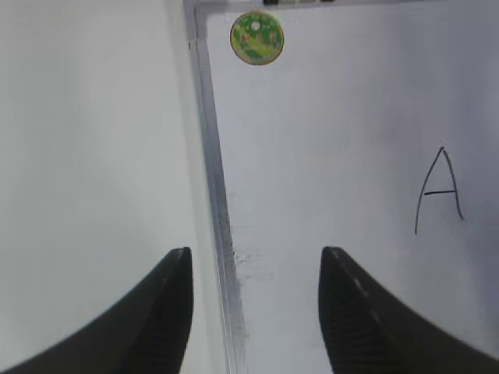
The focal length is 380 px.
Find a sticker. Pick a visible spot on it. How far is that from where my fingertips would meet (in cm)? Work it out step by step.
Where the fingertips would meet: pixel (258, 287), depth ≈ 12.0 cm
Sticker: pixel (257, 36), depth ≈ 38.4 cm
Ahead = object depth - fingertip depth = 38.4 - 12.0 = 26.4 cm
Right of the fingertips ≈ 0.5 cm
Down from the fingertips ≈ -17.3 cm
Total distance = sqrt(ahead^2 + right^2 + down^2) = sqrt(26.4^2 + 0.5^2 + (-17.3)^2) = 31.6 cm
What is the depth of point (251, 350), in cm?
36.0
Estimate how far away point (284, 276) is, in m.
0.37
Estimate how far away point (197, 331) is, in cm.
35.8
